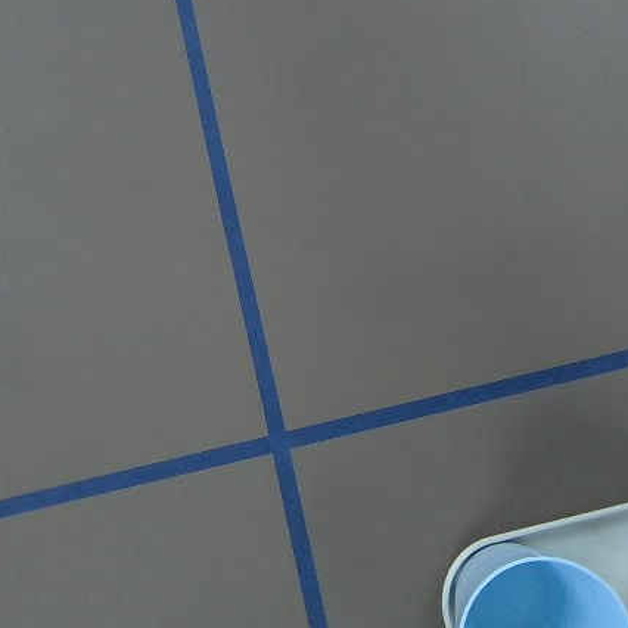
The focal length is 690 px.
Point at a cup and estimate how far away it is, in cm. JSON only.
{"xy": [510, 587], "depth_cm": 36.9}
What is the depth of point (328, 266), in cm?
41.1
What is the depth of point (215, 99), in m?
0.432
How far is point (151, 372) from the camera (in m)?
0.404
